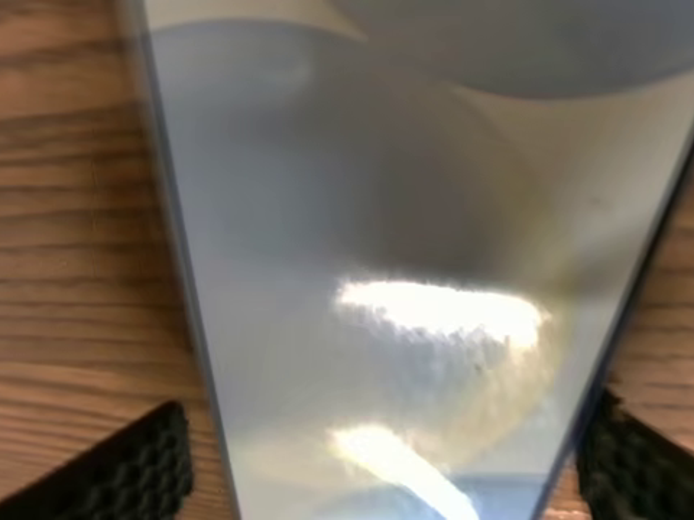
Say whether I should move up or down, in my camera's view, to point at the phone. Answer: Up
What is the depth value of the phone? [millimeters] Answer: Around 63 millimetres
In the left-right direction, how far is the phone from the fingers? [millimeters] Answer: Right: 9 millimetres
